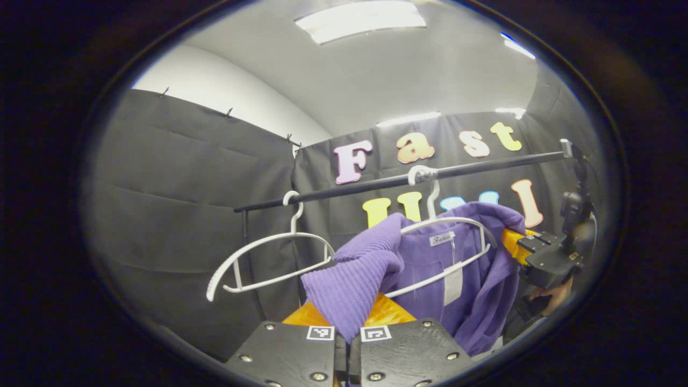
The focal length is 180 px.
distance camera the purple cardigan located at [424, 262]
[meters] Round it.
0.22 m
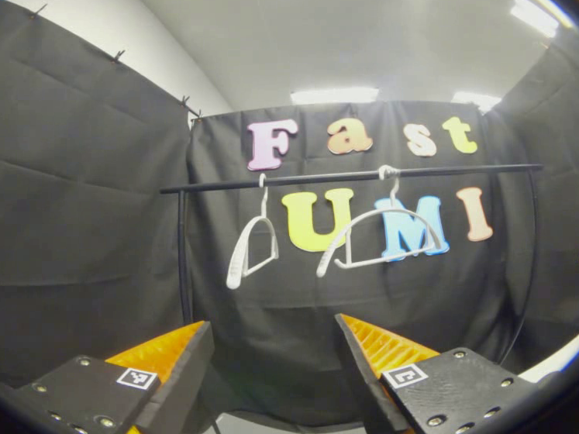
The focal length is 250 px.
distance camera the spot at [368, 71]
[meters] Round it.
2.36 m
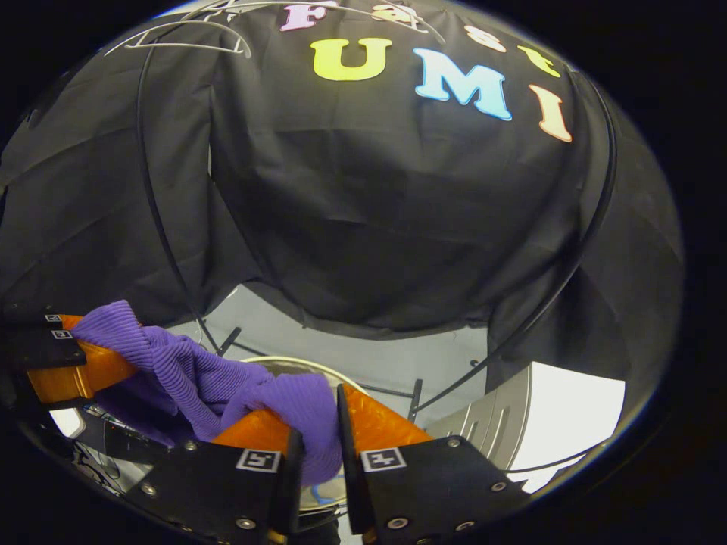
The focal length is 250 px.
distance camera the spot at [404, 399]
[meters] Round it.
1.04 m
